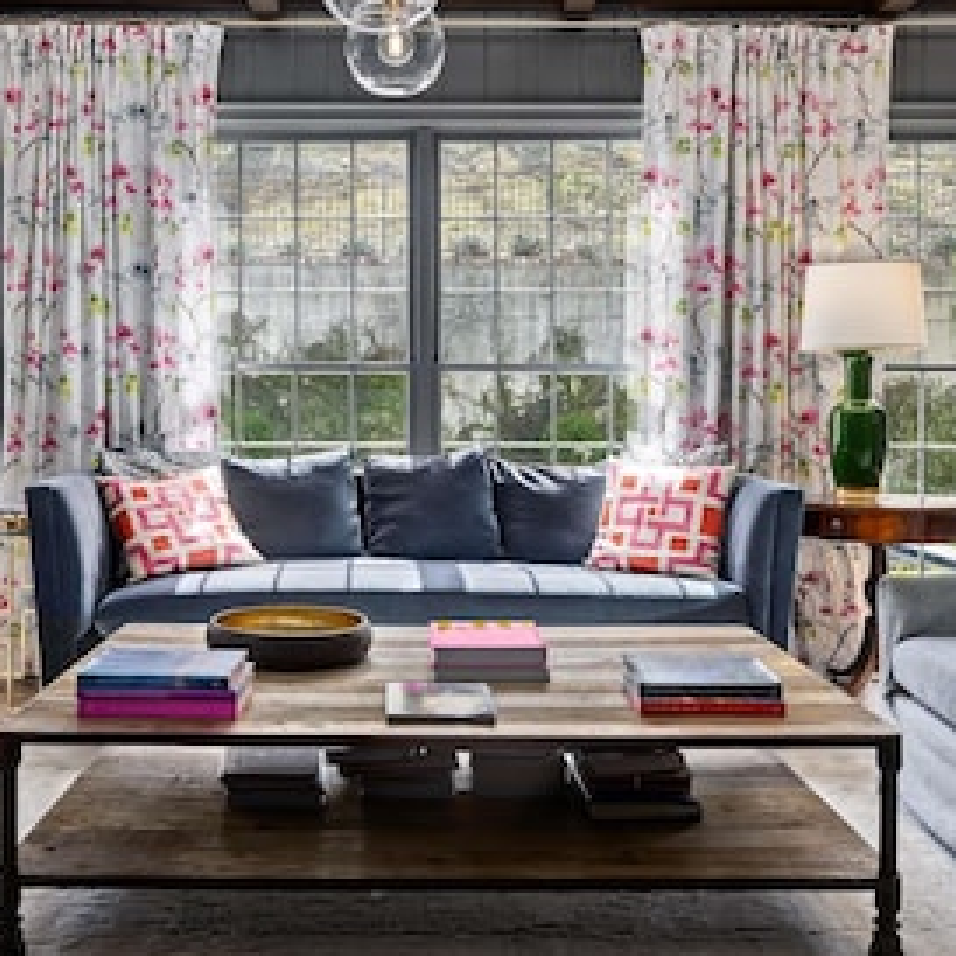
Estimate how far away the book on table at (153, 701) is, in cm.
270.9
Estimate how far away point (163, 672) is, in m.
2.768
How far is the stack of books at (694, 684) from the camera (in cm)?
271.9
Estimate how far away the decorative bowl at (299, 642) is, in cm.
314.8
